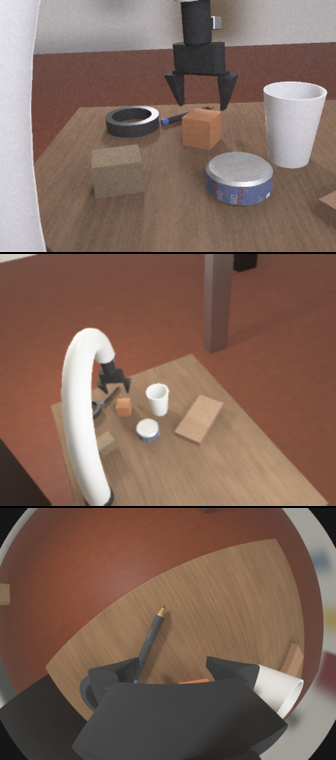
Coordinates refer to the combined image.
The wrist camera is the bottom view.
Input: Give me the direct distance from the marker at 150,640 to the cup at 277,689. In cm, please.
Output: 20.6 centimeters
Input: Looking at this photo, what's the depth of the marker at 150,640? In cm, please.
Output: 15.2 centimeters
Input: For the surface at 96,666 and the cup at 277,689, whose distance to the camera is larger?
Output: the surface at 96,666
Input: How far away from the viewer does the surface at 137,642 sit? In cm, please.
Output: 16.3 centimeters
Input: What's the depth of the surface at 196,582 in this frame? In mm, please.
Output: 156 millimeters
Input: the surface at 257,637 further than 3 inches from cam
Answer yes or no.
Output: yes
